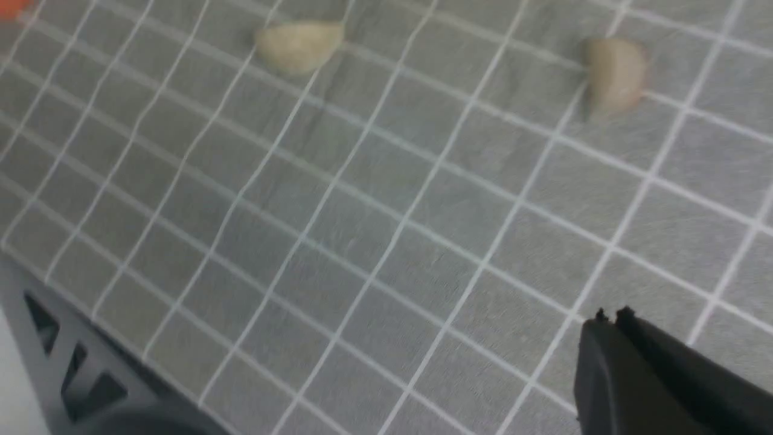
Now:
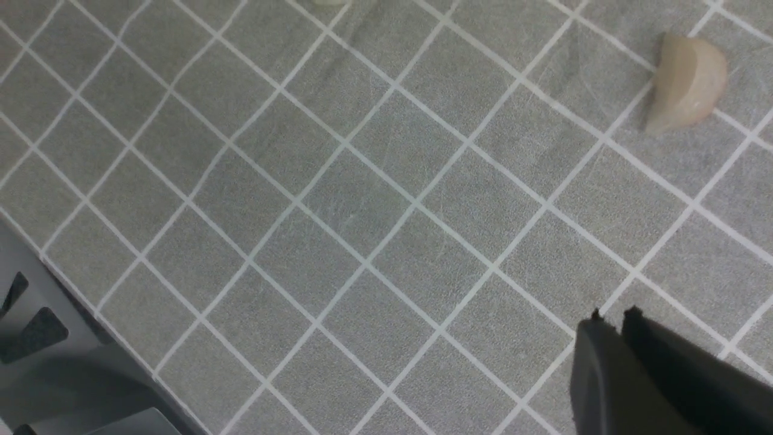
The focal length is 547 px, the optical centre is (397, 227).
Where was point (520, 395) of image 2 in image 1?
[529, 374]
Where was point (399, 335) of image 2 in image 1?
[409, 338]
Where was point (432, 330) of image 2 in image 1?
[439, 327]
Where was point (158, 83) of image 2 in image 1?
[173, 159]
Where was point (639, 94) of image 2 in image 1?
[577, 92]
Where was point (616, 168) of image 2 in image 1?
[572, 158]
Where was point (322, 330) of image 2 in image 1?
[341, 343]
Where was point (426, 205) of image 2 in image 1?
[414, 220]
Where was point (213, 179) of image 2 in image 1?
[229, 231]
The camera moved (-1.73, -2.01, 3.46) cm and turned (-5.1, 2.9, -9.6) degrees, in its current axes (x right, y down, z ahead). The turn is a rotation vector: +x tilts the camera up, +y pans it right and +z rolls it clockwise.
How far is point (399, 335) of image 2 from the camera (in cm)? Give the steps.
In image 1: (409, 338)
Lens distortion: small
With the camera's turn undone = (409, 338) rotated by (5.1, -2.9, 9.6) degrees = (367, 287)
Parallax in y = 287 − 335 = -48 px
Pixels from centre = 287 − 227 = 60 px
Depth = (focal length × move down − pixels from centre × move ahead) / parallax = (547 × (-2.01) − 60 × 3.46) / (-48) = (-1099.47 − 207.6) / (-48) = -1307.07 / (-48) = 27.2 cm
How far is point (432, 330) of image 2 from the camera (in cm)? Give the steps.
In image 1: (439, 327)
Lens distortion: small
With the camera's turn undone = (439, 327) rotated by (5.1, -2.9, 9.6) degrees = (398, 281)
Parallax in y = 281 − 330 = -49 px
Pixels from centre = 281 − 227 = 54 px
Depth = (focal length × move down − pixels from centre × move ahead) / parallax = (547 × (-2.01) − 54 × 3.46) / (-49) = (-1099.47 − 186.84) / (-49) = -1286.31 / (-49) = 26.3 cm
